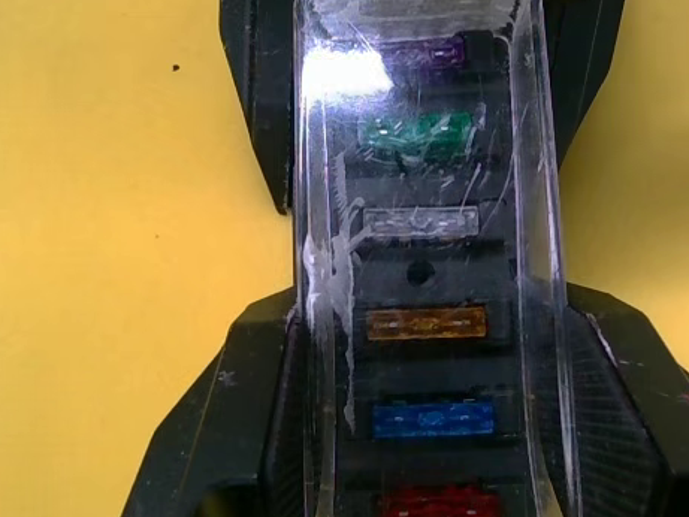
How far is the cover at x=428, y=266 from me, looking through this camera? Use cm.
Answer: 8.7 cm
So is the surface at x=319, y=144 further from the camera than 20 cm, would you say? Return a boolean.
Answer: false
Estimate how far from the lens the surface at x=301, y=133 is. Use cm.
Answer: 9.5 cm
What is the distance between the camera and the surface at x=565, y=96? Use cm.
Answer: 10.8 cm
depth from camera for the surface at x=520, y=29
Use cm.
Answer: 9.2 cm
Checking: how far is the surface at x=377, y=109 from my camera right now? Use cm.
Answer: 9.3 cm
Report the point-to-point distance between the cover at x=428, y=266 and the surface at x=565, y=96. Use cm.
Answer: 4.8 cm
